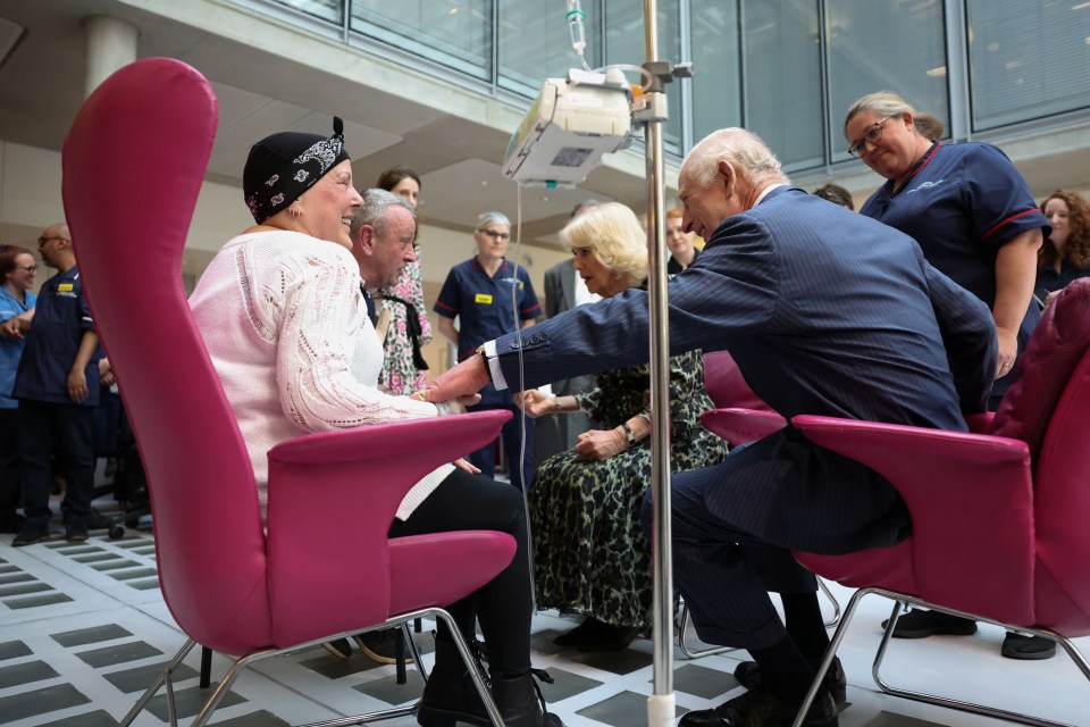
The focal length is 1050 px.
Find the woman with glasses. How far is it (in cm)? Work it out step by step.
Pixel: (962, 245)
Edge pixels: (898, 95), (1021, 654)
Span in pixels = sqrt((1021 - 898)**2 + (654 - 95)**2) = 572 px
Actual span ~ 152.8 cm
Depth = focal length * actual span / span in pixels = 1050 * 152.8 / 572 = 280.5 cm
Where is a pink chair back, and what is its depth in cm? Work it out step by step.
Pixel: (162, 340)
Edge pixels: (117, 72), (226, 649)
Span in pixels = sqrt((226 - 117)**2 + (649 - 72)**2) = 587 px
Actual span ~ 85.8 cm
Depth = focal length * actual span / span in pixels = 1050 * 85.8 / 587 = 153.5 cm
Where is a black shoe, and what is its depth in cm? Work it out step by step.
Pixel: (829, 682)
Edge pixels: (735, 674), (847, 684)
Span in pixels = sqrt((847 - 735)**2 + (684 - 674)**2) = 112 px
Actual span ~ 24.4 cm
Depth = focal length * actual span / span in pixels = 1050 * 24.4 / 112 = 228.8 cm
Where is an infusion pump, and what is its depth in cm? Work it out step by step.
Pixel: (570, 128)
Edge pixels: (511, 178), (625, 80)
Span in pixels = sqrt((625 - 511)**2 + (178 - 80)**2) = 150 px
Actual span ~ 23.7 cm
Depth = focal length * actual span / span in pixels = 1050 * 23.7 / 150 = 165.9 cm
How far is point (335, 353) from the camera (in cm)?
173.1
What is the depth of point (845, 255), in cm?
193.8
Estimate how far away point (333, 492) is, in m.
1.643
